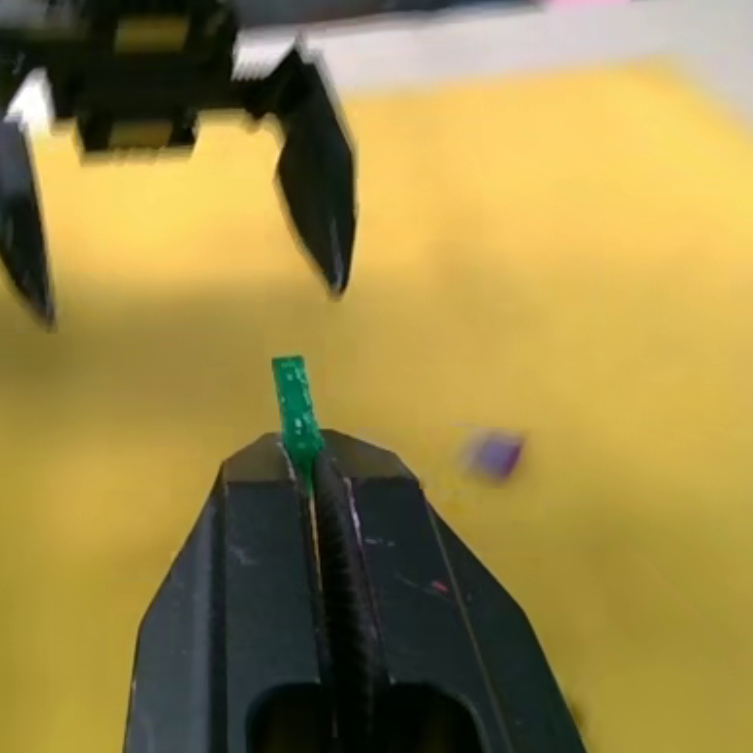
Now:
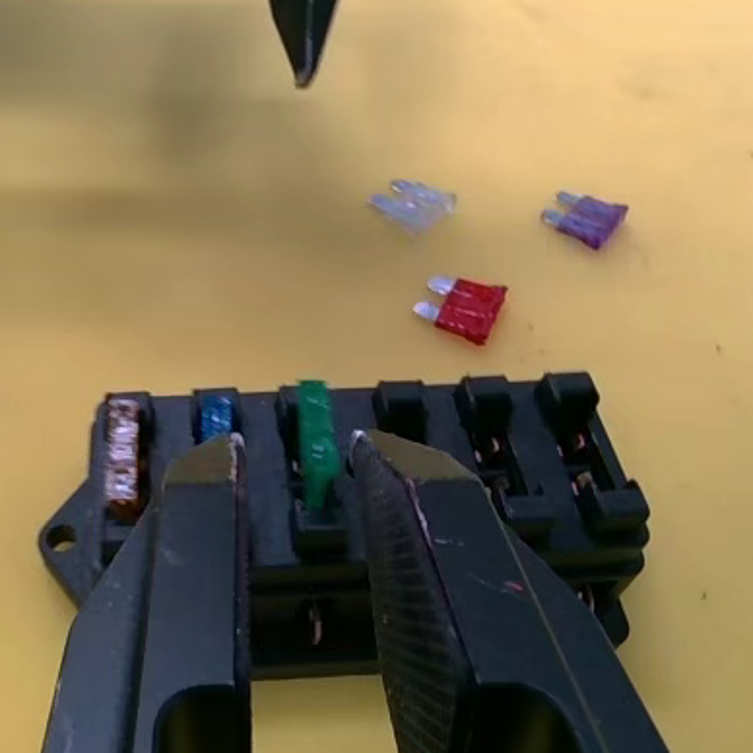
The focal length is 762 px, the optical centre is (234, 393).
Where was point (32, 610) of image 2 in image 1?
out of view
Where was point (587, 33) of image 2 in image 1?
[464, 279]
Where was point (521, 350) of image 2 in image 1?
hidden
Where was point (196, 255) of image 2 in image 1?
hidden
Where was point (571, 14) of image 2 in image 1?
[449, 262]
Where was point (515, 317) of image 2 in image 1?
hidden
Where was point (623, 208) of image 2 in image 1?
[519, 445]
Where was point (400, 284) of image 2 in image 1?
hidden
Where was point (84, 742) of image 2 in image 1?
on the gripper
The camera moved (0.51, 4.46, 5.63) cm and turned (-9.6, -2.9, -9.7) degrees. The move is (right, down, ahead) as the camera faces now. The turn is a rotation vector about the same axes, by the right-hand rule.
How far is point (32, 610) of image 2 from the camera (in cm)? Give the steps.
Match in image 1: out of view, so can't triangulate
Depth ≈ 14.6 cm
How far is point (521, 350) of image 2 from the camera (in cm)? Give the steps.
Match in image 1: hidden, so can't triangulate
Depth ≈ 18.7 cm
